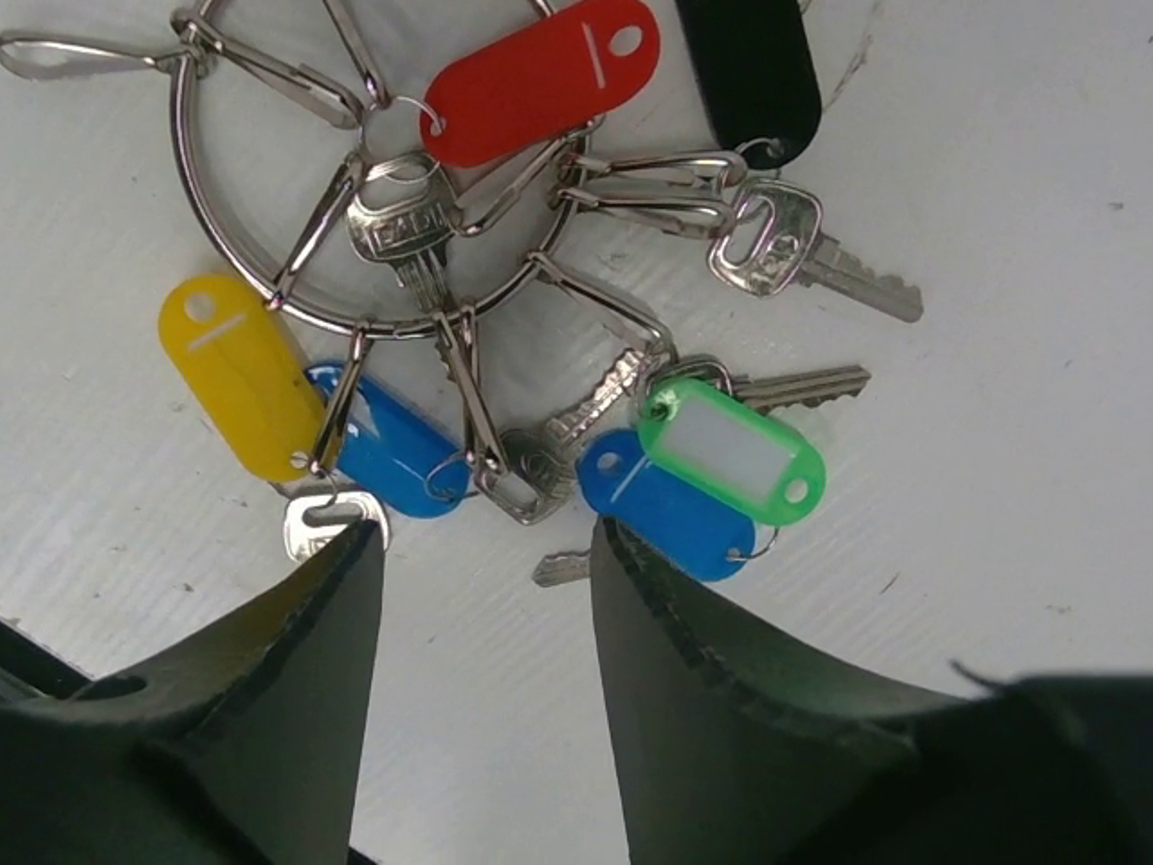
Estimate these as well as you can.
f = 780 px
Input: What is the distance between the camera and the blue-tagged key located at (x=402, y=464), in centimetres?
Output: approximately 18.3 cm
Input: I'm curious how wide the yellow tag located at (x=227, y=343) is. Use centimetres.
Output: approximately 2.3 cm
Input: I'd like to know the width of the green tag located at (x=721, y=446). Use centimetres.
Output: approximately 2.1 cm
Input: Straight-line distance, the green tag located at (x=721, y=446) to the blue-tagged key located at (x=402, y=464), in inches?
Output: approximately 2.9 in
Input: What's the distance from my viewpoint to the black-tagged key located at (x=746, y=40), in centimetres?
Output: approximately 15.3 cm
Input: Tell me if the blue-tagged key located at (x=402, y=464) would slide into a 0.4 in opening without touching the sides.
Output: no
